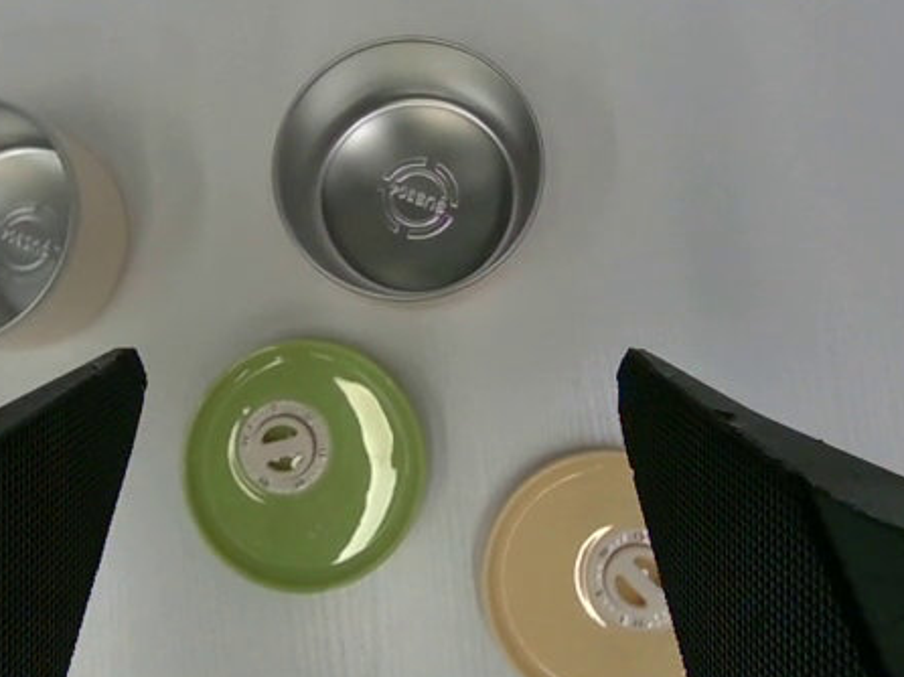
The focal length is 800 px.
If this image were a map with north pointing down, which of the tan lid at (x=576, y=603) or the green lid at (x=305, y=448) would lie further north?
The tan lid.

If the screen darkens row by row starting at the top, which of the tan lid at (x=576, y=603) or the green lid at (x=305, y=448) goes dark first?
The green lid.

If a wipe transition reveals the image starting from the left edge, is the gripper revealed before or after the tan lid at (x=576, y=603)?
Before.

